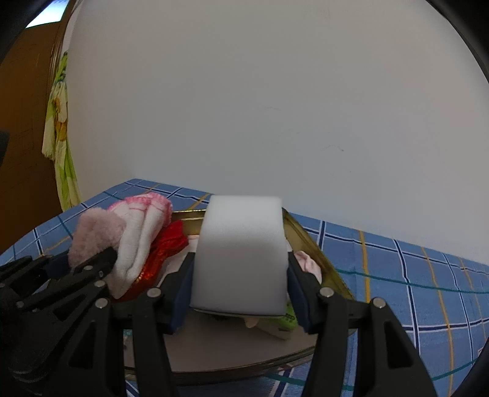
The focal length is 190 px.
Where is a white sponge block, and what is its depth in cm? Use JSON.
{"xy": [241, 262], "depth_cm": 10.7}
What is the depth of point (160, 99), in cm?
37.6
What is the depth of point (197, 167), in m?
0.411
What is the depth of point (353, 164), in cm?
27.0
